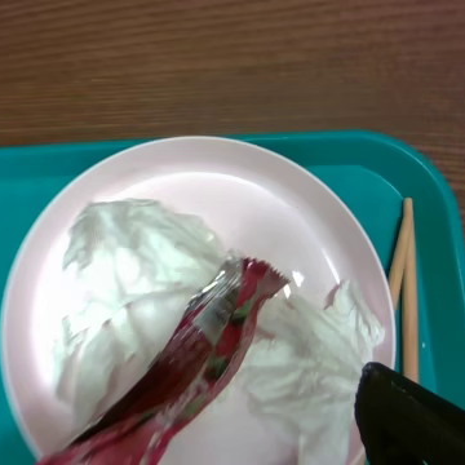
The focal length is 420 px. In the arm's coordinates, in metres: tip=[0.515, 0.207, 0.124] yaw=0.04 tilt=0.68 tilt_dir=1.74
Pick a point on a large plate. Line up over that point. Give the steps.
Large plate: at (218, 178)
Where the gripper would land: (188, 365)
Offset right in the image ~ 0.014 m
Offset up in the image ~ 0.094 m
Image right, in the arm's axes = (cos(yaw), sin(yaw)) = (cos(0.04), sin(0.04)) = (0.999, 0.040)
Image up, in the arm's axes = (-sin(yaw), cos(yaw)) = (-0.040, 0.999)
Move = offset right * image right + offset up * image up = 0.014 * (0.999, 0.040) + 0.094 * (-0.040, 0.999) = (0.010, 0.094) m
Goal = tip + move = (0.515, 0.207) + (0.010, 0.094) = (0.525, 0.301) m
Length of the move = sqrt(0.010**2 + 0.094**2) = 0.095 m
Lined up before moving (within 0.02 m)? 0.095 >= 0.02, so no
